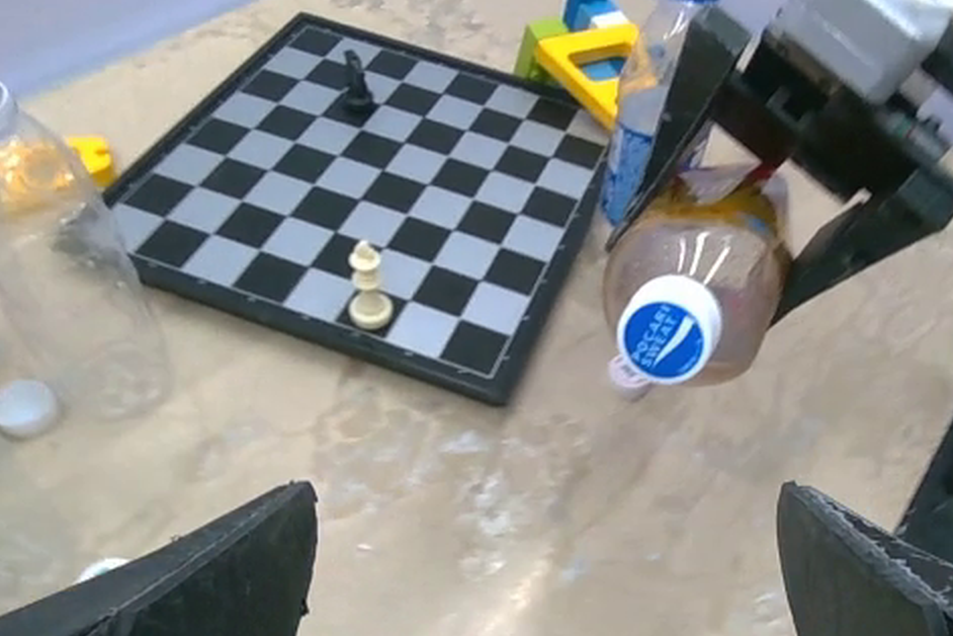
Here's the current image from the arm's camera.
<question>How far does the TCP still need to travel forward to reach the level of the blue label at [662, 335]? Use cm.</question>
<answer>about 8.6 cm</answer>
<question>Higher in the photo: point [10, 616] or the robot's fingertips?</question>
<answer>the robot's fingertips</answer>
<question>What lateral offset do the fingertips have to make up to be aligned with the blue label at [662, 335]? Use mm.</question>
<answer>31 mm right</answer>
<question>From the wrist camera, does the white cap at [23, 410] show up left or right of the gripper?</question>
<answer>left</answer>
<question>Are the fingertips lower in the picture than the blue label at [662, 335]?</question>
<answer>yes</answer>
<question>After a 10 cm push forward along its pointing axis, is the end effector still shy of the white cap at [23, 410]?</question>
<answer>yes</answer>
